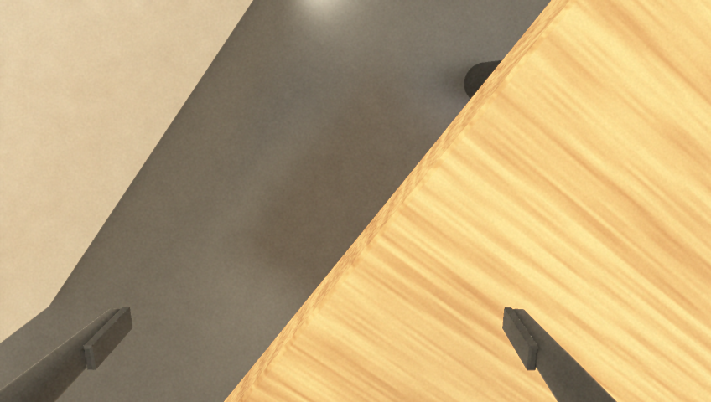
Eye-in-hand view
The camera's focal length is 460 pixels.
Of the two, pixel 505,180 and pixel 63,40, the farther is pixel 63,40.
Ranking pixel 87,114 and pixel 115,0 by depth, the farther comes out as pixel 87,114.
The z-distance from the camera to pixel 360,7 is 39in.
